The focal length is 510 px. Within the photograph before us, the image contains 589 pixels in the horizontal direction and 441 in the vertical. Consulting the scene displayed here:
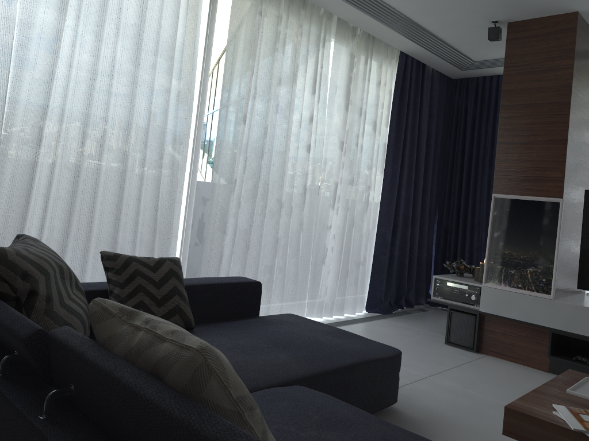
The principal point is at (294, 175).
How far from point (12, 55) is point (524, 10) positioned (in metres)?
3.36

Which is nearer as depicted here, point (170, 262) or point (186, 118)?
point (170, 262)

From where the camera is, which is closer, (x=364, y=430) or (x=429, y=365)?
(x=364, y=430)

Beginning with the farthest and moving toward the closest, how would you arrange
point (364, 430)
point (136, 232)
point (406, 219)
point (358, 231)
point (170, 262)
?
point (406, 219)
point (358, 231)
point (136, 232)
point (170, 262)
point (364, 430)

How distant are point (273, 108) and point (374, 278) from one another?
2.05 meters

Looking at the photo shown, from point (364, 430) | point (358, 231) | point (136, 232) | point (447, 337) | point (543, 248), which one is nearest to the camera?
point (364, 430)

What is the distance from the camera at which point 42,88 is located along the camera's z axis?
2.64 meters

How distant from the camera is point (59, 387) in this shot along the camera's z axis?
49.5 inches

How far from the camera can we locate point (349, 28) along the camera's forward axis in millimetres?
4454

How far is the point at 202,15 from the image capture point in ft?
11.5

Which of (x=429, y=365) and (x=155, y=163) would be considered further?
(x=429, y=365)

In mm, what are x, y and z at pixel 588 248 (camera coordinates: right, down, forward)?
(2050, 511, 3547)

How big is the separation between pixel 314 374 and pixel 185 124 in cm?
187

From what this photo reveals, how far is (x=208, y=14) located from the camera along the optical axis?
3.51 meters

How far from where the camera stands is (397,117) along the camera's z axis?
5.06 metres

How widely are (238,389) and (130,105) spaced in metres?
2.30

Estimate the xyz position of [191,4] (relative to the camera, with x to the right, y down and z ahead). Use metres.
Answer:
(-0.67, -1.12, 3.32)

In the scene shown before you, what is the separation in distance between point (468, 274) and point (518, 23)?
84.4 inches

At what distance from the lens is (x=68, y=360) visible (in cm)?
119

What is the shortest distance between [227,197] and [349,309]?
1824 millimetres

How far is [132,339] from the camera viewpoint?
1.12m

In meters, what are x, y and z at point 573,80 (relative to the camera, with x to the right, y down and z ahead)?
(1.99, -0.67, 3.62)

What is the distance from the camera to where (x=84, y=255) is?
2.86 metres
